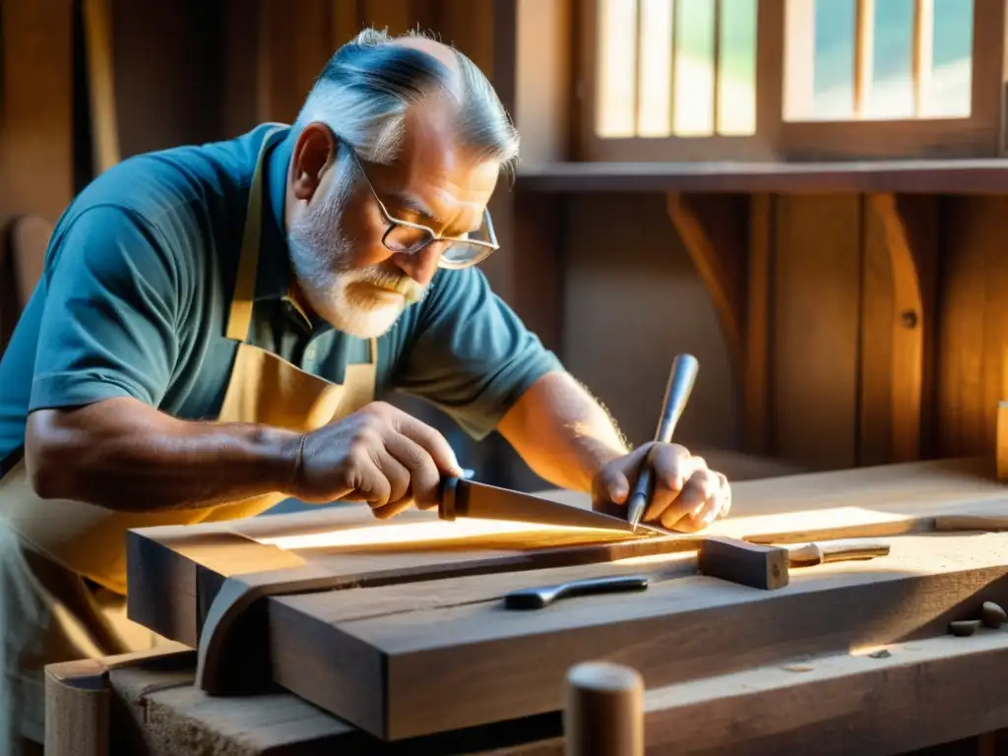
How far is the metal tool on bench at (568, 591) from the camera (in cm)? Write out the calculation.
Opposite edges: (503, 603), (649, 580)
Real size ~ 17.4 cm
Size in pixels = sqrt((649 - 503)**2 + (603 - 580)**2) = 148 px
Focal length ~ 1430 px
Depth = focal length * real size / size in pixels = 1430 * 17.4 / 148 = 168.1 cm
